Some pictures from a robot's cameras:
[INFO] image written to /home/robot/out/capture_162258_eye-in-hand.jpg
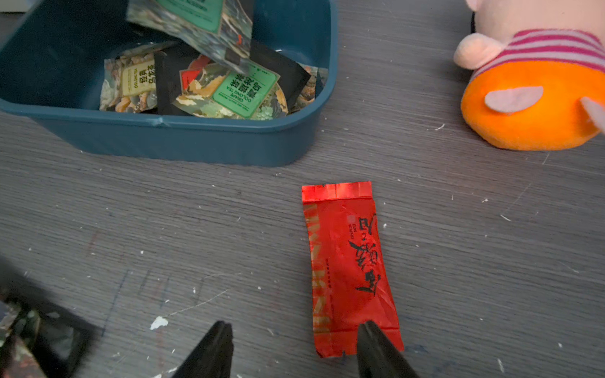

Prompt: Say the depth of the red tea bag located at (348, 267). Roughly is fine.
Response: 16 centimetres

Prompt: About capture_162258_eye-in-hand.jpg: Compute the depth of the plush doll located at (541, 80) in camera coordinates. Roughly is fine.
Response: 17 centimetres

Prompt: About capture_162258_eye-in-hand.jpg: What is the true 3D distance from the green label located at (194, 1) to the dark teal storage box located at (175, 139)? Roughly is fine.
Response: 8 centimetres

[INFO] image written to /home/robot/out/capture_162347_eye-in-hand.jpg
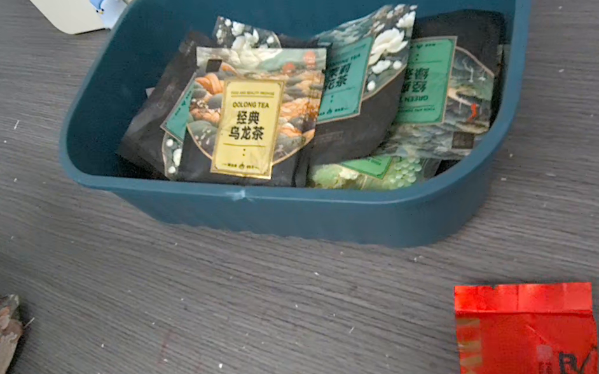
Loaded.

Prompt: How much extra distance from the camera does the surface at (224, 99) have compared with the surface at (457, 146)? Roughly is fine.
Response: 6 centimetres

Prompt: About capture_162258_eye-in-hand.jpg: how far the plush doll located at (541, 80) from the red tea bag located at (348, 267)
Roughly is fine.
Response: 18 centimetres

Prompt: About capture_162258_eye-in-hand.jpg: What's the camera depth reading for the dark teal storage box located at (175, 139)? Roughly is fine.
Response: 17 centimetres

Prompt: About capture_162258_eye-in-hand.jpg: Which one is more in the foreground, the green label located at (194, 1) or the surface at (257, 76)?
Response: the green label located at (194, 1)

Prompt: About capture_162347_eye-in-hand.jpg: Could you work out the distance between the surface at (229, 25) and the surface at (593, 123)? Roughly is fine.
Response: 22 centimetres

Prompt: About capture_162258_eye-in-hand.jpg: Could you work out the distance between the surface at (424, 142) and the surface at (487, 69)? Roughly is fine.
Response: 7 centimetres

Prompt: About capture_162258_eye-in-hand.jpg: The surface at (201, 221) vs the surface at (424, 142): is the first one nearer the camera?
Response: yes

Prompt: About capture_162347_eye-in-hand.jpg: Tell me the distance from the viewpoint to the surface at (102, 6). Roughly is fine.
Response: 40 centimetres

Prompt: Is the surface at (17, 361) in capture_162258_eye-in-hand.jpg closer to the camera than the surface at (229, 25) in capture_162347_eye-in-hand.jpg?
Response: yes

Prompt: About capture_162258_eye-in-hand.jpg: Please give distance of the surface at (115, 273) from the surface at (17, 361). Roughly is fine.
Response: 6 centimetres

